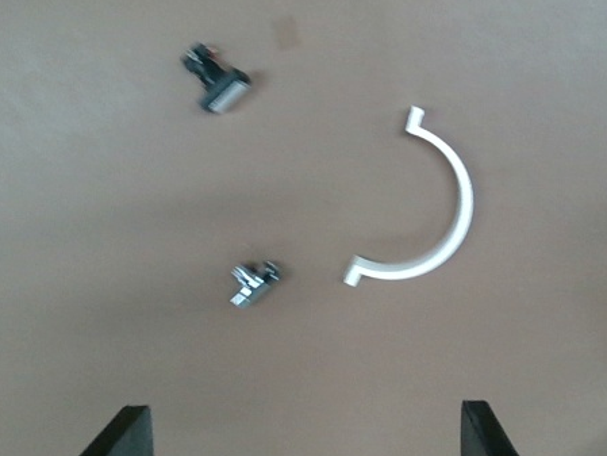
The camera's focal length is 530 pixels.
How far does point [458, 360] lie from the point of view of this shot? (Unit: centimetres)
57.3 centimetres
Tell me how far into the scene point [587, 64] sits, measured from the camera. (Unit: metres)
0.484 metres
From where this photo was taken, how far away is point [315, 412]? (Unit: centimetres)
61.1 centimetres
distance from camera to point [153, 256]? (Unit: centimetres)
59.1 centimetres
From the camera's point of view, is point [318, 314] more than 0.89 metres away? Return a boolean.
false
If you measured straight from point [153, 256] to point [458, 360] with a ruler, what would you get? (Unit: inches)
14.1 inches
